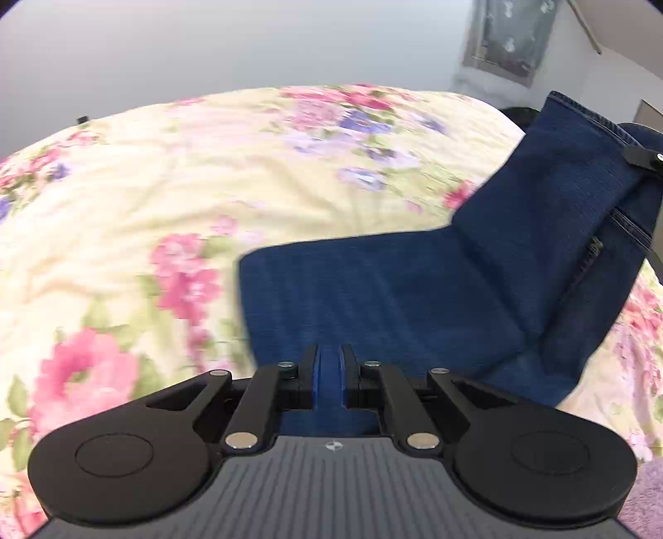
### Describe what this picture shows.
A black and grey gripper faces a bed with a cream floral cover, where dark blue denim is partly laid out and partly lifted at the right by another black gripper or clip.

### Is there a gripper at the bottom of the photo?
Yes, a gripper with two black jaws is at the bottom of the photo.

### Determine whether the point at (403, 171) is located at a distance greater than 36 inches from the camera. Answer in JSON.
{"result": false}

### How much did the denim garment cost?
The photo doesn't show a price, so I can't tell what it cost.

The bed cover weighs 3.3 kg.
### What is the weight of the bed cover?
It weighs 3.3 kg.

